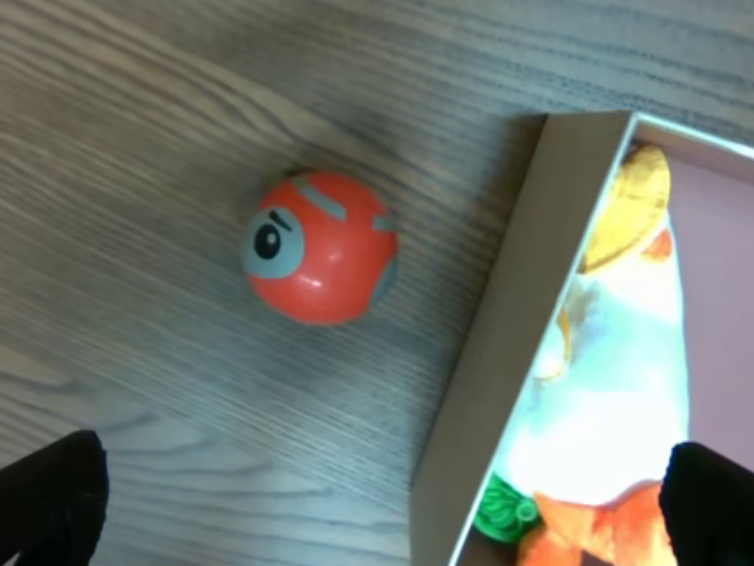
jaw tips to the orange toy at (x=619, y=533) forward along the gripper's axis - 6.4 centimetres
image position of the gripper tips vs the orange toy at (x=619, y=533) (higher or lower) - Higher
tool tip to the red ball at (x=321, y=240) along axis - 10.8 centimetres
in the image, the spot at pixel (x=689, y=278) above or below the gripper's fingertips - Above
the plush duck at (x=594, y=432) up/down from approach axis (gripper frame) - Down by 6.5 centimetres
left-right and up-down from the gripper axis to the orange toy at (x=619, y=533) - Right by 8.1 centimetres and down by 9.9 centimetres
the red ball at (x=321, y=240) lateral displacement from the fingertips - Left by 2.2 centimetres
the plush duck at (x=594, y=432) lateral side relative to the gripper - Right
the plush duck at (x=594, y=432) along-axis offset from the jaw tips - 7.7 centimetres
